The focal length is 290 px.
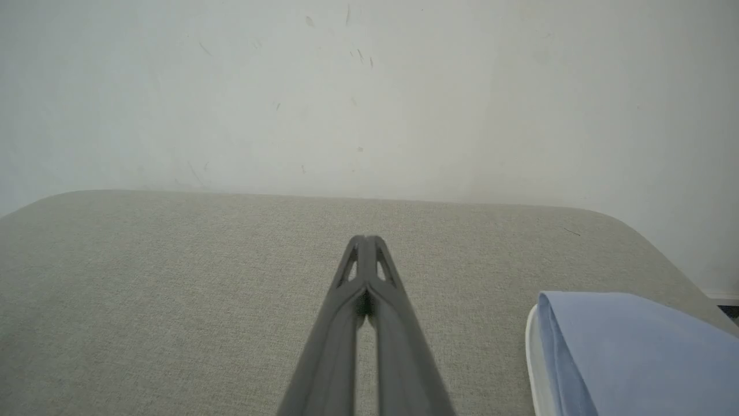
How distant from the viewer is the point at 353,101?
512 mm

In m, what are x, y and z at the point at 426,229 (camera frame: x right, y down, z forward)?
(0.079, 0.030, 0.385)

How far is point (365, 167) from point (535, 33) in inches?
13.97

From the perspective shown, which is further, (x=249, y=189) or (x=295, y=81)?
(x=249, y=189)

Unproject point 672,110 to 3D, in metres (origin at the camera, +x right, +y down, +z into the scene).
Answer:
(0.489, -0.155, 0.429)

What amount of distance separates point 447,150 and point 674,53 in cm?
35.5

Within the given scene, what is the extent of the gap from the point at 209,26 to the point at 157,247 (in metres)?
0.380

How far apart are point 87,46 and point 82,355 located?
24.46 inches

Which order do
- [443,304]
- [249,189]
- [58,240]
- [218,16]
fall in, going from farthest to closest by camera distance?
[249,189] → [218,16] → [58,240] → [443,304]

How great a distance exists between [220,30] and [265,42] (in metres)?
0.082

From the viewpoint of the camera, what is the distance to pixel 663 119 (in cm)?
43.9

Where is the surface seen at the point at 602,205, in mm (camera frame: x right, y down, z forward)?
(461, -2, 547)

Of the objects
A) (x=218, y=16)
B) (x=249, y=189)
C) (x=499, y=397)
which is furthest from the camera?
(x=249, y=189)

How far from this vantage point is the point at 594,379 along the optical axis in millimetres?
169

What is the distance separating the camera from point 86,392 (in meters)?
0.206

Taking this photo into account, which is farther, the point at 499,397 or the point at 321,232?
the point at 321,232

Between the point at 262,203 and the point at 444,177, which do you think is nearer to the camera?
the point at 262,203

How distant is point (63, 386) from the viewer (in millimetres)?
209

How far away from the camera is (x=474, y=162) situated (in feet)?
1.785

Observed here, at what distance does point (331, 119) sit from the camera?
1.772 ft

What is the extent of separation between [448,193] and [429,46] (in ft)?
0.912

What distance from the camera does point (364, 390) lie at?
203 millimetres

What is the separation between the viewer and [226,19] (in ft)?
1.524
